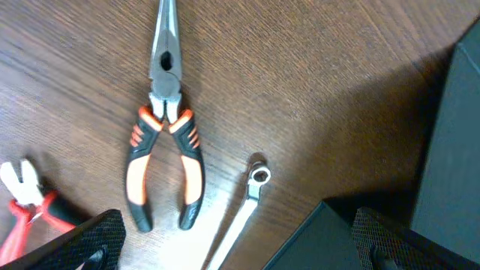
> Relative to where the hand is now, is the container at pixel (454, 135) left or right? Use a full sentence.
Horizontally, the container at pixel (454, 135) is offset from the gripper to the right.
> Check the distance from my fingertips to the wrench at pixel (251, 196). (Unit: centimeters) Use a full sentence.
The straight-line distance between the gripper tips and the wrench at pixel (251, 196) is 9.6 cm.
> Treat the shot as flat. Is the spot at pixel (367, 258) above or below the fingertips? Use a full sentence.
In the shot, the spot at pixel (367, 258) is below the fingertips.
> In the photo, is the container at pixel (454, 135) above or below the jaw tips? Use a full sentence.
The container at pixel (454, 135) appears above the jaw tips in the photo.
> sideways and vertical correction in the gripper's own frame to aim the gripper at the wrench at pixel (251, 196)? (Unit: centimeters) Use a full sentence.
To line the gripper up with the wrench at pixel (251, 196) in its own frame, it should move 0.9 cm right and 5.4 cm down.
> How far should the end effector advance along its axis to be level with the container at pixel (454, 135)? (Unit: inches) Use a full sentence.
To be level with the container at pixel (454, 135), the gripper must still advance 4.1 in.
